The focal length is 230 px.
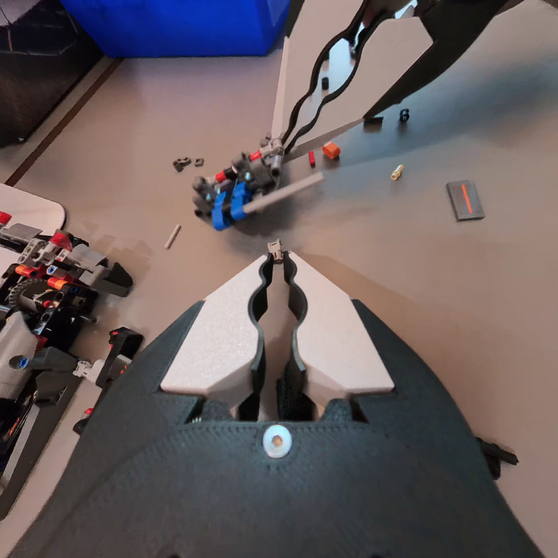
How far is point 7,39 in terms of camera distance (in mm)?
274

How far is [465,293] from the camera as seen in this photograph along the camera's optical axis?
0.477 feet

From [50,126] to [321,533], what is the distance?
48.3 centimetres

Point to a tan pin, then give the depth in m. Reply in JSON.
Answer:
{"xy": [397, 172], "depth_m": 0.178}

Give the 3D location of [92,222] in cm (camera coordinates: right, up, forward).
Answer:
(-18.4, 5.6, 23.2)

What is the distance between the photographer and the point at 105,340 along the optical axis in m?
0.182

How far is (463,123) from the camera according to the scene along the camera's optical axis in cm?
19.0

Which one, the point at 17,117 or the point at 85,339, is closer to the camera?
the point at 85,339

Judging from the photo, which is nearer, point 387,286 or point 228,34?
point 387,286

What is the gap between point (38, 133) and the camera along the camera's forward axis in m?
0.313

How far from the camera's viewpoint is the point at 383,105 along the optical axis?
0.434ft

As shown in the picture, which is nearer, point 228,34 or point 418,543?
point 418,543

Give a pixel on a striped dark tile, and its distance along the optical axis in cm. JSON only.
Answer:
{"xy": [465, 200], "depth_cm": 16.4}

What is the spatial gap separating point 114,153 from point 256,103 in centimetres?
17.0

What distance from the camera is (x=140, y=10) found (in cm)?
27.1

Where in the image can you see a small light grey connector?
[275,250]

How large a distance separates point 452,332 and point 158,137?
0.327m

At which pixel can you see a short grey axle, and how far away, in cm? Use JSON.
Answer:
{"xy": [172, 236], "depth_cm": 20.3}

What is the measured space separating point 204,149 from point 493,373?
0.288m

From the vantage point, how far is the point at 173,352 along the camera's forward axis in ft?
0.240

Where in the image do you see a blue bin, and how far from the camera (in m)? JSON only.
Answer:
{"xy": [181, 27], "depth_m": 0.274}

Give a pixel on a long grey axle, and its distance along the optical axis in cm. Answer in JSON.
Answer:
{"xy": [284, 193], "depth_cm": 14.2}

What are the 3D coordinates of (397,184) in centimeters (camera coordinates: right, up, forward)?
(9.2, 7.4, 18.2)
